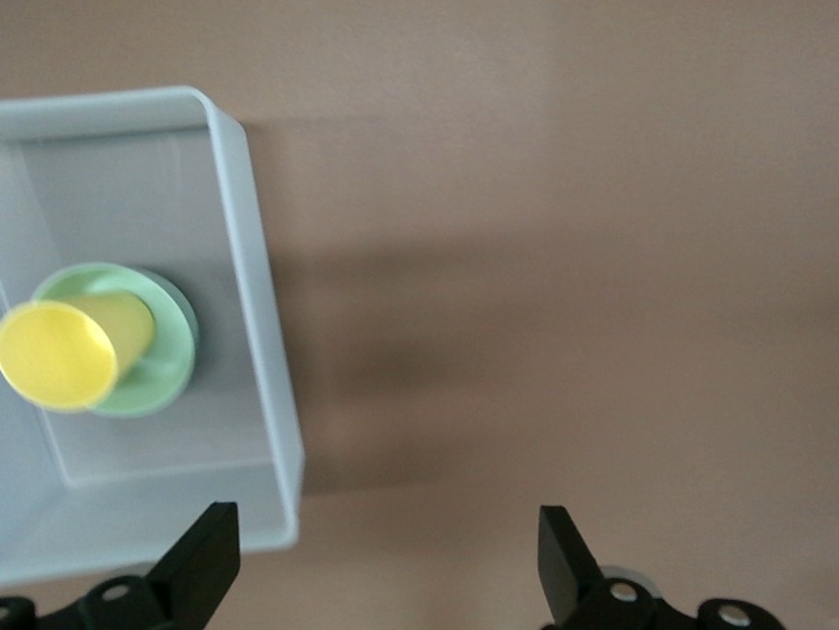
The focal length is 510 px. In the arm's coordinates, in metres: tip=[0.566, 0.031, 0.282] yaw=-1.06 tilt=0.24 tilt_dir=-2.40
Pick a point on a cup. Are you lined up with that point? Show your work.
Cup: at (68, 348)
Going straight down, the gripper lands at: (391, 286)
Offset right in the picture: about -0.202 m
Offset up in the picture: about -0.002 m
Picture right, in the arm's axes = (cos(yaw), sin(yaw)) = (cos(-1.06), sin(-1.06)) = (0.489, -0.872)
Picture up, in the arm's axes = (-sin(yaw), cos(yaw)) = (0.872, 0.489)
Move = offset right * picture right + offset up * picture up = -0.202 * (0.489, -0.872) + (-0.002) * (0.872, 0.489) = (-0.101, 0.175) m
Target = tip + move = (0.566, 0.031) + (-0.101, 0.175) = (0.465, 0.206) m
Distance to move = sqrt((-0.101)^2 + 0.175^2) = 0.202 m
Lined up (within 0.02 m)? 0.202 >= 0.02, so no
